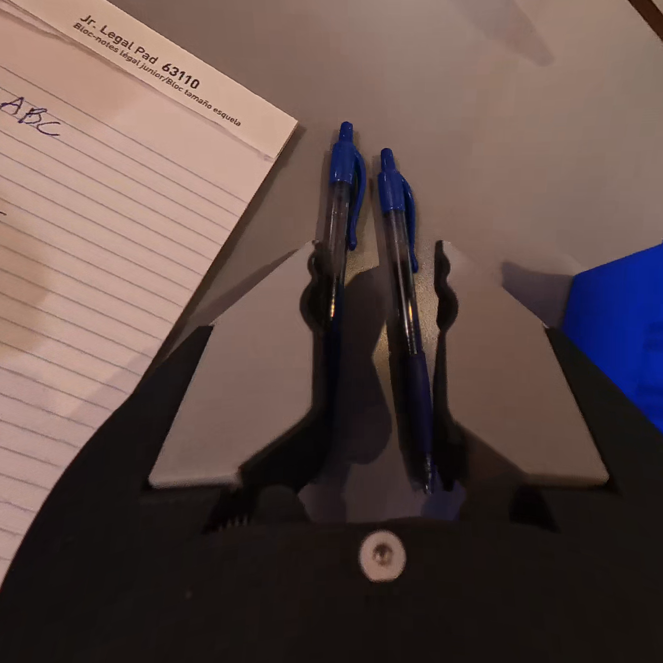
**Which is farther from the spot the photo was taken from, the point at (607,532) or the point at (493,199)? Reply in plain English.**
Between the point at (493,199) and the point at (607,532), the one that lies farther from the camera is the point at (493,199).

**Roughly how far is the point at (493,199) from the point at (173,208) in the actual scene? Reply in plain English.**
The distance of the point at (493,199) from the point at (173,208) is about 5.6 inches.

**Which of the point at (194,427) and the point at (655,221) is at the greater distance from the camera? Reply in plain English.**
Of the point at (194,427) and the point at (655,221), the more distant from the viewpoint is the point at (655,221).

**Measured from the camera, is the point at (169,270) farther than the point at (277,451)?**
yes

